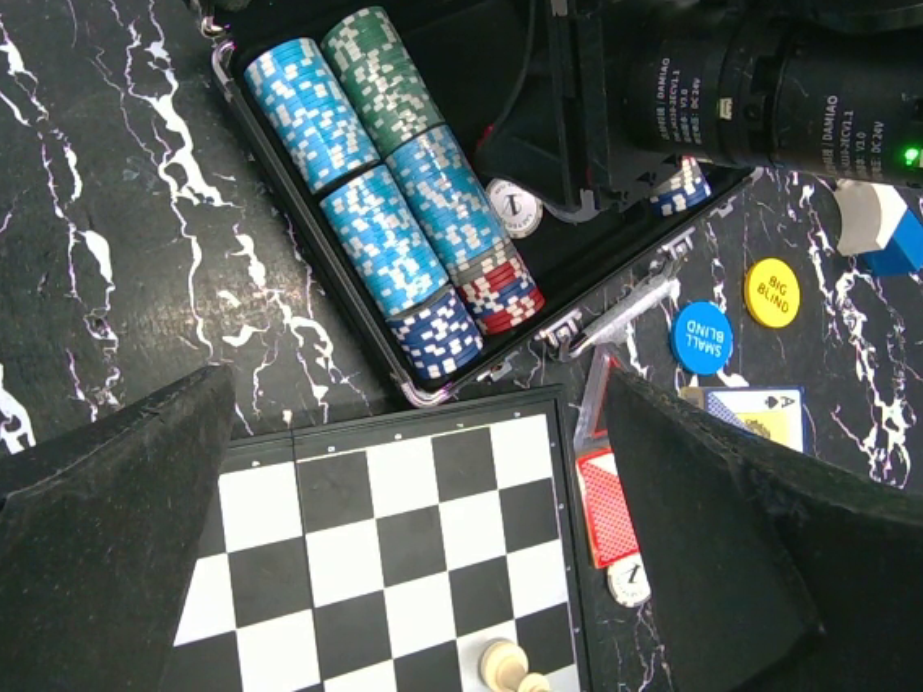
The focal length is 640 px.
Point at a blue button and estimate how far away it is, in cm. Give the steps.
Position in the image: (701, 333)
Endpoints: (702, 302), (702, 374)
Span in pixels = 374 - 302 = 72 px
True span ≈ 4.9 cm
Distance from the camera = focal length * true span / span in pixels = 640 * 4.9 / 72 = 43.6 cm
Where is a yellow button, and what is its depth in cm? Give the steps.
Position in the image: (772, 289)
Endpoints: (772, 259), (772, 327)
Span in pixels = 327 - 259 = 68 px
True span ≈ 5.0 cm
Distance from the camera = focal length * true span / span in pixels = 640 * 5.0 / 68 = 47.1 cm
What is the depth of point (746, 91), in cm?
20.3
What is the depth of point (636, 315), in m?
0.409
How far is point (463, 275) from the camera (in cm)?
33.3
